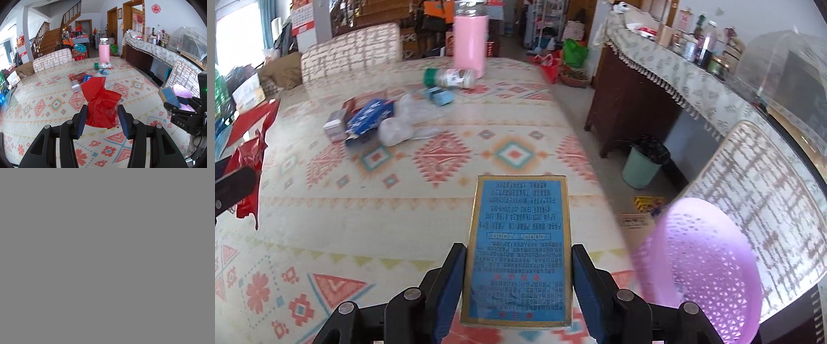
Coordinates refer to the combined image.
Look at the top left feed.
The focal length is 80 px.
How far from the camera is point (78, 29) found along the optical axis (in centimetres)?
237.8

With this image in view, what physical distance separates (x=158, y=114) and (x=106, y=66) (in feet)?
1.23

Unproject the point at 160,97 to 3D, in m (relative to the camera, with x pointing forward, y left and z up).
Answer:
(0.188, -0.170, -0.032)

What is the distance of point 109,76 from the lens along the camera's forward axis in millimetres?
424

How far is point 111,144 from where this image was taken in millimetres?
167

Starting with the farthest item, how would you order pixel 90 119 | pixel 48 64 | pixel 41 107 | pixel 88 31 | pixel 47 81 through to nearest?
pixel 88 31
pixel 48 64
pixel 47 81
pixel 41 107
pixel 90 119

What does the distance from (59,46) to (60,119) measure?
3.25 metres

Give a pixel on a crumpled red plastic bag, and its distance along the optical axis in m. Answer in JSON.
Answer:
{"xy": [102, 103], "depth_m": 0.115}

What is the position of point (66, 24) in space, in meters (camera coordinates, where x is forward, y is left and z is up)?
(3.177, 2.142, 3.572)

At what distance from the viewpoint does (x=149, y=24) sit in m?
1.18

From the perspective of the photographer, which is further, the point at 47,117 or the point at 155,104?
the point at 155,104

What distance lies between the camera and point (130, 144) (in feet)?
0.53

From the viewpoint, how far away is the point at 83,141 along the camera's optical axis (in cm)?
17.5

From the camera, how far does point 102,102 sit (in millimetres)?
115

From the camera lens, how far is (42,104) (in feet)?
0.89

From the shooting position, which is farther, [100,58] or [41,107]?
[100,58]

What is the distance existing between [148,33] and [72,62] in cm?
181.3

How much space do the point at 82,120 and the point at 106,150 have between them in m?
0.15
